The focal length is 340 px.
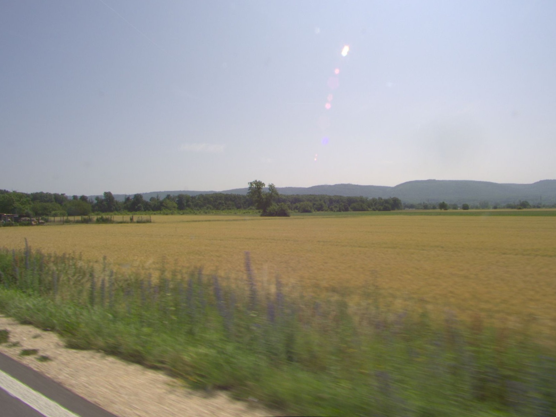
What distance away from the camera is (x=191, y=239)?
85.0ft

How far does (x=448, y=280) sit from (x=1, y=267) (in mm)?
12047

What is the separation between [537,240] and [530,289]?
1664cm

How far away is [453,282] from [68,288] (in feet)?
32.8

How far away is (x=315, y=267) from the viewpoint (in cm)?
1256

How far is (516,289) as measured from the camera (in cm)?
835

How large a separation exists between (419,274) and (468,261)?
13.4ft

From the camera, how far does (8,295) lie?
6611 millimetres

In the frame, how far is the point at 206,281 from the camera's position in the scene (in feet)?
30.1

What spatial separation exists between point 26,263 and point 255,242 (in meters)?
15.0

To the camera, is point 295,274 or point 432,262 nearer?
point 295,274

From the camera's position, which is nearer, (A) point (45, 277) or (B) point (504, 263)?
(A) point (45, 277)

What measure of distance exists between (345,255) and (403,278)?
5.89 meters

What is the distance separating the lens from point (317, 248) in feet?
62.8

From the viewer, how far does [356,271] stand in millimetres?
11504

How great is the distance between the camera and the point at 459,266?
40.1 feet

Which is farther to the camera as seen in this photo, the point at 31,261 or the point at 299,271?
the point at 299,271

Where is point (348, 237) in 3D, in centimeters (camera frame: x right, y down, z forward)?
(528, 208, 2514)

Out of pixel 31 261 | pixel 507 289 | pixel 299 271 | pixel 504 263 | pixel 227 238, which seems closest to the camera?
pixel 507 289

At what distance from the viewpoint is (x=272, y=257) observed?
1517 cm

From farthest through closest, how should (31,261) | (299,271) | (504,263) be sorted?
1. (504,263)
2. (299,271)
3. (31,261)

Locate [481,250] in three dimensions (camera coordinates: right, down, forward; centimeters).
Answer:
(1043, 204, 1688)

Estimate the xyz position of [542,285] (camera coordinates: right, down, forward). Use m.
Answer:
(7.23, 2.03, 8.88)
